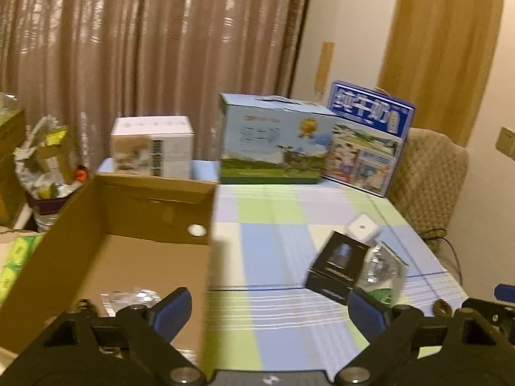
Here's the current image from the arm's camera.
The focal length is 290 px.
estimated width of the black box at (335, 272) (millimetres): 77
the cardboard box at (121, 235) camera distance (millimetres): 481
